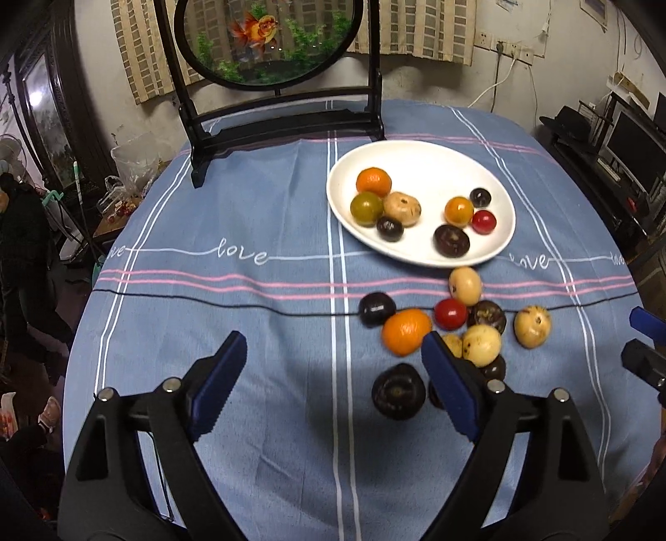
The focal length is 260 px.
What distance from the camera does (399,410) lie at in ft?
0.575

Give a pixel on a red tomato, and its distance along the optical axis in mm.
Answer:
(451,313), 216 mm

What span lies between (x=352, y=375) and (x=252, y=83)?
1.481 ft

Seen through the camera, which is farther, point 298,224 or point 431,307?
point 298,224

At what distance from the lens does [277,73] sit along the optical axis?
0.334 meters

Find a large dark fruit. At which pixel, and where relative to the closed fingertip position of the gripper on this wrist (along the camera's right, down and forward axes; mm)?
[398, 390], offset (54, 67, 53)

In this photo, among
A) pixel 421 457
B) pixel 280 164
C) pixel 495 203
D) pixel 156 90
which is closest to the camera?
pixel 421 457

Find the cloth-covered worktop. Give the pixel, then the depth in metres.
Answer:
[250, 316], 0.245 metres

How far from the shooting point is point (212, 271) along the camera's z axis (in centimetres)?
28.1

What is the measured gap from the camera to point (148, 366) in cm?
21.3

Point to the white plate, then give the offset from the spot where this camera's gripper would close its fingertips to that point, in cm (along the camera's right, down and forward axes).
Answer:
(421, 165), offset (14.1, -19.2, 23.8)

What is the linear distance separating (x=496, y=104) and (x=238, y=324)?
134.7cm

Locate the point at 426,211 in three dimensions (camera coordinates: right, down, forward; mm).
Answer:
(124, -69, 316)

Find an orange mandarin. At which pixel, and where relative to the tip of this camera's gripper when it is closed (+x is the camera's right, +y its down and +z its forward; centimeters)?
(406, 331), offset (6.0, 2.0, 6.6)

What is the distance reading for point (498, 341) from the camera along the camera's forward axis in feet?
0.578

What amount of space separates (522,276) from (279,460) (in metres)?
0.323

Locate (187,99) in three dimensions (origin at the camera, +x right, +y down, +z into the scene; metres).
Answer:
(-0.260, -0.296, 0.335)

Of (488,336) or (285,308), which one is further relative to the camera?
(285,308)

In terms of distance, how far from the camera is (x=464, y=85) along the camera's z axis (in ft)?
2.676

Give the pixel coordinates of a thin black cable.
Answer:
(208, 302)

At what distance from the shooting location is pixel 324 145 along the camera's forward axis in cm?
44.4

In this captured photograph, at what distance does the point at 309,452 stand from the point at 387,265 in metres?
0.205

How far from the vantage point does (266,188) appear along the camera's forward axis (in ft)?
1.202
